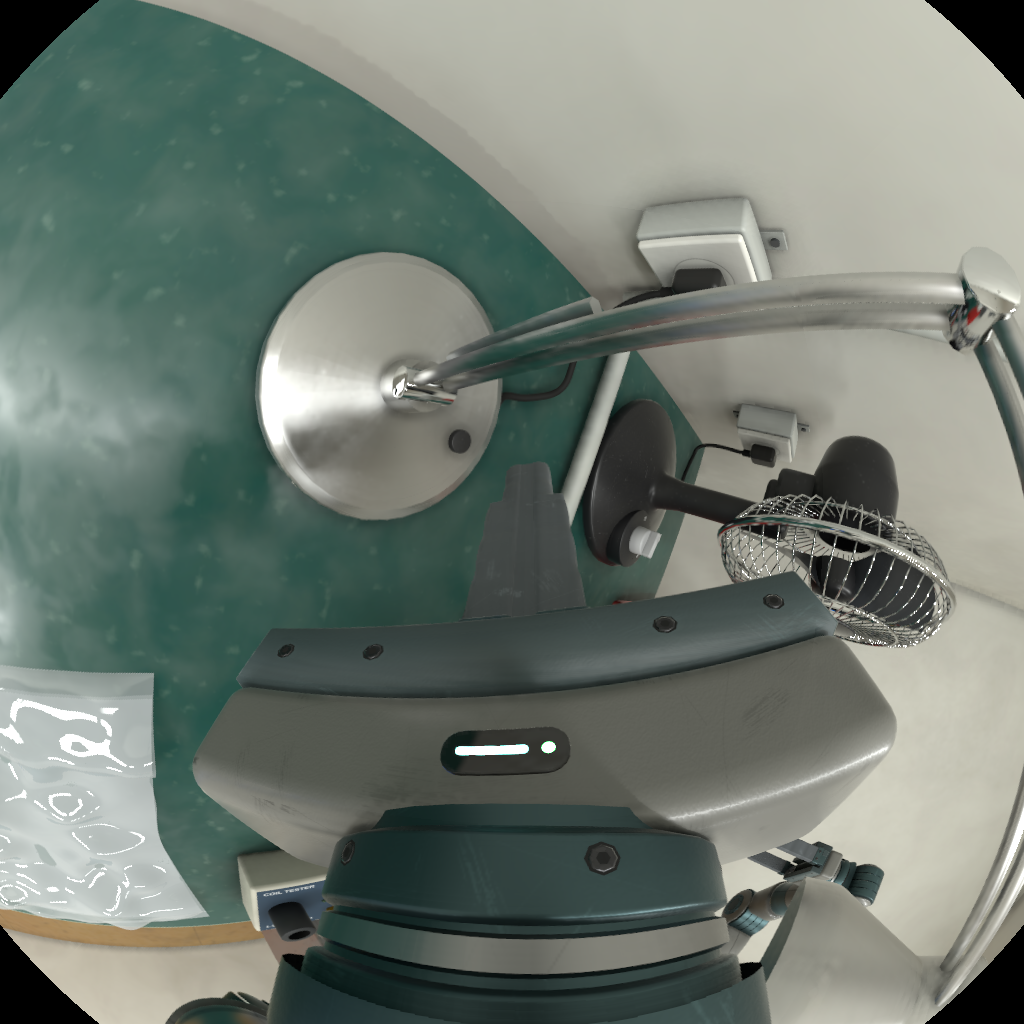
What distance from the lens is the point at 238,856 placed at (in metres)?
0.205

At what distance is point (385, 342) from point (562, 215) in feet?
0.758

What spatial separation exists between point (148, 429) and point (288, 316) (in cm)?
9.6

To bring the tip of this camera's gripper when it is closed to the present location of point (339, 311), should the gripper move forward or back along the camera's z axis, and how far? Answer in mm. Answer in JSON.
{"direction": "back", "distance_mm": 27}

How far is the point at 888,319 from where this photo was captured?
62 mm

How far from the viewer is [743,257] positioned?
20.2cm

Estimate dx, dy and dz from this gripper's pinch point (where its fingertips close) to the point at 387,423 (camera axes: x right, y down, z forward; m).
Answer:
(-0.082, -0.037, 0.011)

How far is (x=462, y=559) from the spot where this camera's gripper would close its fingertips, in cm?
13.1

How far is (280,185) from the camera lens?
142 mm

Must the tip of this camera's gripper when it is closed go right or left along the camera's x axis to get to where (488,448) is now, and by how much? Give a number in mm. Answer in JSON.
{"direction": "left", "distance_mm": 28}

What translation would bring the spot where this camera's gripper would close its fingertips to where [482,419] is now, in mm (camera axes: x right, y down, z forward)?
(-30, -50, 63)

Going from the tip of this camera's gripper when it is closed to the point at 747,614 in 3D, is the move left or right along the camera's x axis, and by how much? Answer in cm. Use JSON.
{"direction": "right", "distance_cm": 3.6}

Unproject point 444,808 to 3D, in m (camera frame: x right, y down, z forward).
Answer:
(-0.008, 0.037, 0.039)

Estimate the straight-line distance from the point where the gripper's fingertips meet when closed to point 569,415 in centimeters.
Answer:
17.8

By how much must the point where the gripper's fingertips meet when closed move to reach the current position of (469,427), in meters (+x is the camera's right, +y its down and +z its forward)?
(-0.039, -0.043, 0.056)

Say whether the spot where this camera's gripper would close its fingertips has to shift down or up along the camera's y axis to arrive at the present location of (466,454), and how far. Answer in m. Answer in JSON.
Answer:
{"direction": "up", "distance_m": 0.025}

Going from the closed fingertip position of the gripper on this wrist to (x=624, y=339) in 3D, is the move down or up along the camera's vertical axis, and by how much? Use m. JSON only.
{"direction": "up", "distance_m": 0.045}

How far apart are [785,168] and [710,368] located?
13.29 inches

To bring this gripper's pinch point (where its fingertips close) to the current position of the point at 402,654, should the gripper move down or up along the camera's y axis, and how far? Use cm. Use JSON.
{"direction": "down", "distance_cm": 4.3}

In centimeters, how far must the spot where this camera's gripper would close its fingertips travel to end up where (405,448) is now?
8.2
